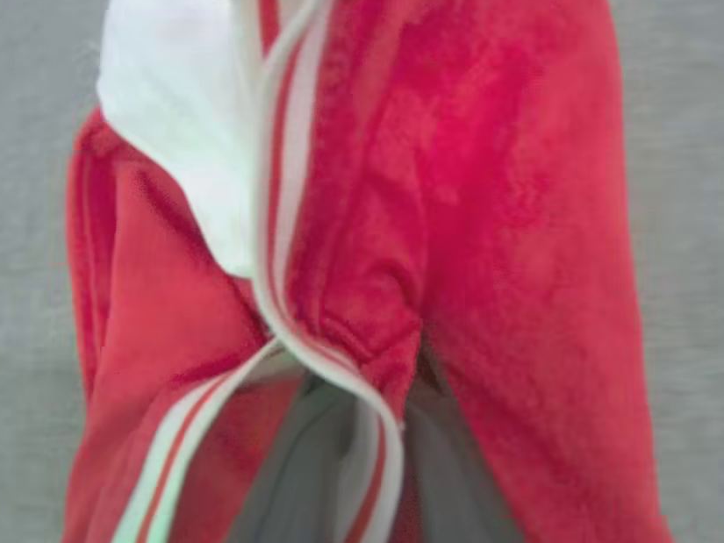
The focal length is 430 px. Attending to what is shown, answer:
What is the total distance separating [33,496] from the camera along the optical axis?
12.0cm

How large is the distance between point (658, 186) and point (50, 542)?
0.643 ft

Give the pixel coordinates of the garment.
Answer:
(503,216)

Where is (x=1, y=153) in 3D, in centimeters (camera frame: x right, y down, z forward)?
(-12.7, -4.2, 15.4)

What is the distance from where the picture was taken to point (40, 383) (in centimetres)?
12.7

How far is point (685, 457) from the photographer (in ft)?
0.321

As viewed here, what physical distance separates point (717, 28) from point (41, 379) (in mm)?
234

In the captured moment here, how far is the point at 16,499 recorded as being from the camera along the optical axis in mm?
121

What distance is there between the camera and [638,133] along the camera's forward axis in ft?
0.393

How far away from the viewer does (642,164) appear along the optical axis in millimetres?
117

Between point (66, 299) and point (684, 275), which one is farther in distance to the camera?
point (66, 299)

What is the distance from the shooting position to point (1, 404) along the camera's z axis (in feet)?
0.421

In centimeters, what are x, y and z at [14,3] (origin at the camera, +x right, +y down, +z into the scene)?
(-14.4, -11.1, 17.9)

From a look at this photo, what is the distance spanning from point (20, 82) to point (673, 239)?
225mm

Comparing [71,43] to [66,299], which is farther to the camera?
[71,43]

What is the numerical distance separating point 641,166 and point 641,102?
0.070 feet

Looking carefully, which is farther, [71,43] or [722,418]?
[71,43]

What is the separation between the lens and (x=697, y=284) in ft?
0.352
